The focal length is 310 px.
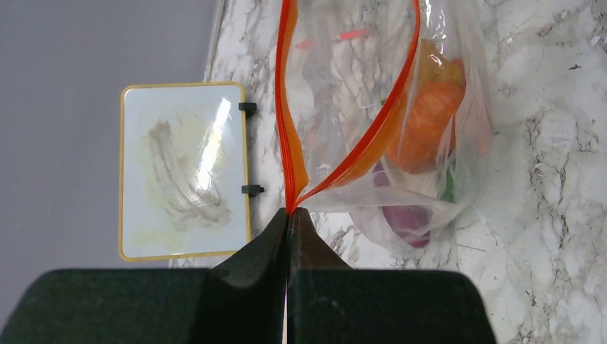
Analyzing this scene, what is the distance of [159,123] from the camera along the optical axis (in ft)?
1.739

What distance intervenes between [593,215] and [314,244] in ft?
0.996

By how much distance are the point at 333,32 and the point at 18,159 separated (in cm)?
53.9

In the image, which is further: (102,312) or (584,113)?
(584,113)

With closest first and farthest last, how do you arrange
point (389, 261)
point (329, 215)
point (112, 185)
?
point (389, 261)
point (329, 215)
point (112, 185)

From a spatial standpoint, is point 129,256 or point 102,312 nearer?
point 102,312

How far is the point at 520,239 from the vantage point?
0.987 feet

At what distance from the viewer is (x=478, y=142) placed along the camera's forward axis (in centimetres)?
32.0

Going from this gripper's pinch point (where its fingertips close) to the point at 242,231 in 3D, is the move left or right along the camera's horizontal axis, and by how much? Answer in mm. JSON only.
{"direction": "left", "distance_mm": 99}

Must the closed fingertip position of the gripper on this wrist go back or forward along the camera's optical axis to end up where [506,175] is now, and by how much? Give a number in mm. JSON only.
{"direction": "forward", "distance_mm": 163}

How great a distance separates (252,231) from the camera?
1.787 ft

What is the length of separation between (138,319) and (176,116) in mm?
558

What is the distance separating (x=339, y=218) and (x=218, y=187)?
0.217 metres

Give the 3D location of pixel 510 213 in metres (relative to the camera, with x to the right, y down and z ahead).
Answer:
(0.204, 0.037, 0.308)

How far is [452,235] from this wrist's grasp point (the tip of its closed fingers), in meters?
0.259

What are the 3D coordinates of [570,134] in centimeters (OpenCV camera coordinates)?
(24.4, -3.8, 28.3)

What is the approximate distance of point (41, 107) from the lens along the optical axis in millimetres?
501

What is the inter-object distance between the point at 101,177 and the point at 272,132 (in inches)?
13.67

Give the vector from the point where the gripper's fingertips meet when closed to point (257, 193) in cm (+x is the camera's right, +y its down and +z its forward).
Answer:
(-7.5, 1.0, 37.0)

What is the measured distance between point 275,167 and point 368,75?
21.0cm

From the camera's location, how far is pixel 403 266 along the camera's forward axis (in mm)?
373

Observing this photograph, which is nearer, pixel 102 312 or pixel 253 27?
pixel 102 312

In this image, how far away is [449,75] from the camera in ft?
1.013

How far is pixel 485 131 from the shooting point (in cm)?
32.4

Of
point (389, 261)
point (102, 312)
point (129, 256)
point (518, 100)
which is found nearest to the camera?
point (102, 312)

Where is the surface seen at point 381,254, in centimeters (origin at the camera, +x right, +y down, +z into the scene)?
(9.5, 9.9, 39.1)

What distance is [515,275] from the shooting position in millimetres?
301
